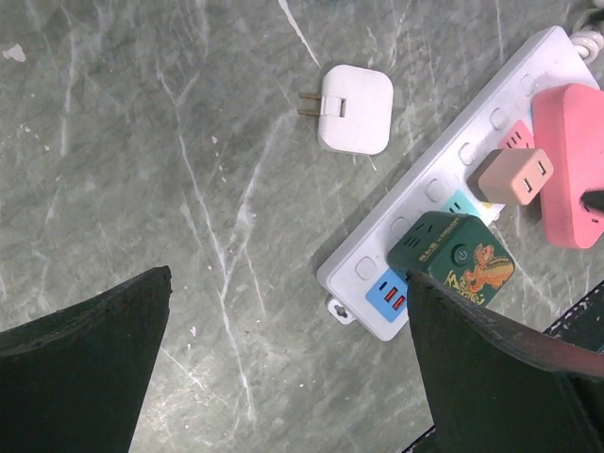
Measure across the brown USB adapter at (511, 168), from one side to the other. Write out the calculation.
Real size ≈ 4.3 cm
Edge pixels: (511, 149), (511, 204)
Size in the image = 204 − 149 = 55 px
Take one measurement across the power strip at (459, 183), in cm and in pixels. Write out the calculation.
Real size ≈ 8.3 cm
Edge pixels: (426, 152), (497, 217)
Size in the image = √((497 − 426)² + (217 − 152)²) = 96 px
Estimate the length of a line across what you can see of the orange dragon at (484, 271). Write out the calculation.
Real size ≈ 3.0 cm
Edge pixels: (469, 290), (497, 257)
Size in the image = √((497 − 469)² + (290 − 257)²) = 43 px
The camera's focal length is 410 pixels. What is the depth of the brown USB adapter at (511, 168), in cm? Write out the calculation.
Depth = focal length × real size ÷ size in the image = 410 × 4.3 ÷ 55 = 32.1 cm
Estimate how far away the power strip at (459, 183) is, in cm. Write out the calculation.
Depth = focal length × real size ÷ size in the image = 410 × 8.3 ÷ 96 = 35.4 cm
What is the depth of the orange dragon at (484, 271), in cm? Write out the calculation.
Depth = focal length × real size ÷ size in the image = 410 × 3.0 ÷ 43 = 28.6 cm
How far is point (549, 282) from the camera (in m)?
0.406
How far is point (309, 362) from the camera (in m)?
0.340
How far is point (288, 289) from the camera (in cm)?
32.9
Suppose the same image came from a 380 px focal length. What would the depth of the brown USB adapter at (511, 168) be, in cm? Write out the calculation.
Depth = focal length × real size ÷ size in the image = 380 × 4.3 ÷ 55 = 29.7 cm
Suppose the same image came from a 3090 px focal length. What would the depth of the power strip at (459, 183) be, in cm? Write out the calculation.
Depth = focal length × real size ÷ size in the image = 3090 × 8.3 ÷ 96 = 267.2 cm
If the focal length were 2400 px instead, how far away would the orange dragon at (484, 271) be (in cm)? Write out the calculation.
Depth = focal length × real size ÷ size in the image = 2400 × 3.0 ÷ 43 = 167.4 cm
